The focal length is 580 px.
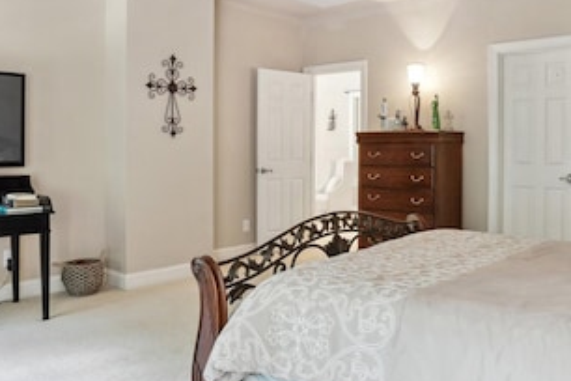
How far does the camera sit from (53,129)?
4625 millimetres

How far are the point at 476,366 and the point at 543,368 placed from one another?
169 millimetres

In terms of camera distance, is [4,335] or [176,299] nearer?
[4,335]

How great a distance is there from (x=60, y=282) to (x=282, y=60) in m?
3.03

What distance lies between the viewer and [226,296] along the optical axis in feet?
7.09

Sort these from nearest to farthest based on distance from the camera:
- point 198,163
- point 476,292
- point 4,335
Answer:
point 476,292
point 4,335
point 198,163

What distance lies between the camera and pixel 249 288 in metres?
2.34

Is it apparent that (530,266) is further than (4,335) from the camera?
No

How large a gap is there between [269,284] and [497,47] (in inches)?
145

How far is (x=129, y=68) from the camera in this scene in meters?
4.69

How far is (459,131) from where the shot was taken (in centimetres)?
504

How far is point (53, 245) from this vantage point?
4717 millimetres

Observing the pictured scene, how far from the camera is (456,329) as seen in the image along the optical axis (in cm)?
155

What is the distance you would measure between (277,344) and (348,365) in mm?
255

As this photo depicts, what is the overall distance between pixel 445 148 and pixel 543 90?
0.95 metres

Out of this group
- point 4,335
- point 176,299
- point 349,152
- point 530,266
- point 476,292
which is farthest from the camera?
point 349,152

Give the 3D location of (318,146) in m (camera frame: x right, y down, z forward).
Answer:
(0.48, -0.62, 7.96)

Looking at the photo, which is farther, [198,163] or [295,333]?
[198,163]

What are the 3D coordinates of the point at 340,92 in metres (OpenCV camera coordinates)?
(0.80, -1.39, 8.09)

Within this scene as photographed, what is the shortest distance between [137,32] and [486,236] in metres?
3.24

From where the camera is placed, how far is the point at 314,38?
20.5 ft

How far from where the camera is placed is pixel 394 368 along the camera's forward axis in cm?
163

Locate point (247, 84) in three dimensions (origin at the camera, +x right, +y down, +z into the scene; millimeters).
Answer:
(-365, -1073, 5861)
